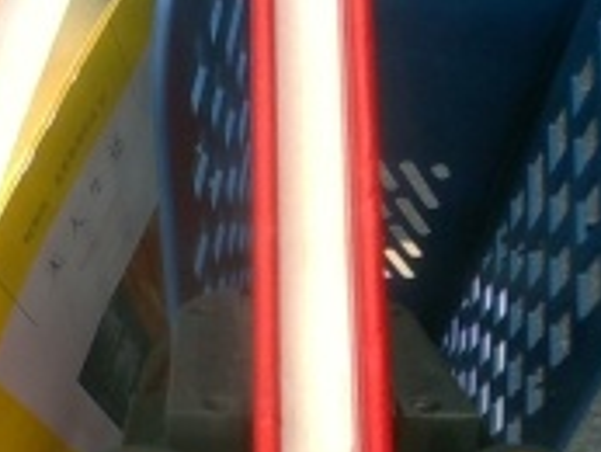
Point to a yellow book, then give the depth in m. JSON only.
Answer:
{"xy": [5, 314], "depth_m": 0.156}

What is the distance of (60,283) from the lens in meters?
0.179

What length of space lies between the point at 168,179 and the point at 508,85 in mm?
133

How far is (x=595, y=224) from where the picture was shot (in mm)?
163

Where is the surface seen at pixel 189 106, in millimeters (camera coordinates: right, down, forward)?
(-20, -21, 135)

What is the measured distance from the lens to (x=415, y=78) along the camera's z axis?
0.231 m

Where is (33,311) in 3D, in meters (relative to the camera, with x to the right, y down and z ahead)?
(-0.062, 0.020, 0.169)

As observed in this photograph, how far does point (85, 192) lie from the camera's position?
18.3cm

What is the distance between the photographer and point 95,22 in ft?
0.630

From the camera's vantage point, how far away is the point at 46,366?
7.06 inches

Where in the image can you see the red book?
(314, 231)

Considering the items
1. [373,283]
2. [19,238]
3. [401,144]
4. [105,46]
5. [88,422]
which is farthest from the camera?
[401,144]

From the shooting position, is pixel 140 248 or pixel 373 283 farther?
pixel 140 248

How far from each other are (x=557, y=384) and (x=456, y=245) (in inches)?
5.29

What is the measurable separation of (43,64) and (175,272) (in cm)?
6.7

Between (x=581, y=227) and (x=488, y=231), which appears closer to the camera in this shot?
(x=581, y=227)

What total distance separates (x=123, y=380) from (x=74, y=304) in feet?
0.172

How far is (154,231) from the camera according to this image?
23.6cm

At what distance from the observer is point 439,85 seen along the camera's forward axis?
23.1 centimetres
